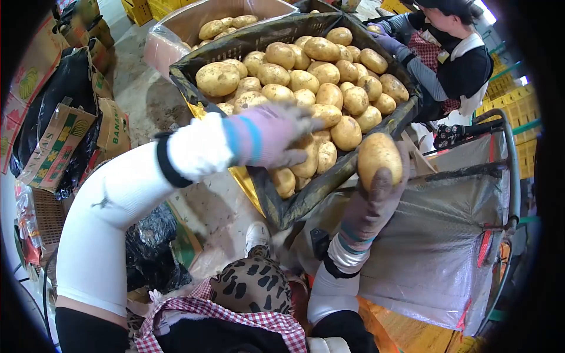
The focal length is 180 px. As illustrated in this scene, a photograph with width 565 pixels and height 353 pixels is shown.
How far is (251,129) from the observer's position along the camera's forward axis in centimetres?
20.0

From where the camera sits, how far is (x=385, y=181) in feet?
0.563

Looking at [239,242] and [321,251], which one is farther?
[239,242]

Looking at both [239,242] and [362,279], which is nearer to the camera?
[362,279]

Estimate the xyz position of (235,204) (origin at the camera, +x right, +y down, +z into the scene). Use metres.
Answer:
(-0.146, 0.118, 0.710)

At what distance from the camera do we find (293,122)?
0.234 m

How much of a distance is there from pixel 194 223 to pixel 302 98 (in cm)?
61.1

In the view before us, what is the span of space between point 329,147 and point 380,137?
0.158 metres

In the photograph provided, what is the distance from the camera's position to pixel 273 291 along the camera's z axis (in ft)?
0.780

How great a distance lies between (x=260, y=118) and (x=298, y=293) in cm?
70.6

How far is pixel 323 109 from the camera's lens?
34.9 centimetres

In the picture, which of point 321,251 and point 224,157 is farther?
point 321,251

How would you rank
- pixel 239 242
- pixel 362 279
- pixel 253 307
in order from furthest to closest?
pixel 239 242 > pixel 362 279 > pixel 253 307

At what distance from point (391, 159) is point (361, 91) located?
0.266 metres

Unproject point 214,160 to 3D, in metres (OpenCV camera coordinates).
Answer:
(-0.060, -0.014, 0.180)

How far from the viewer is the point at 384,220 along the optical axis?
0.658 feet

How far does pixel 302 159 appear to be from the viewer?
0.275m

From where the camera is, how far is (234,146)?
18.8cm

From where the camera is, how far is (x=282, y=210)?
0.933 ft

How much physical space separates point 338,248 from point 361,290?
0.160 m

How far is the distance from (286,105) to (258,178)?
0.120m

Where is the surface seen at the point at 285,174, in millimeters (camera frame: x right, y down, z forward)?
(24, 0, 323)

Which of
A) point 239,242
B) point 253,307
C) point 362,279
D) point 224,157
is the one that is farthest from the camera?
point 239,242
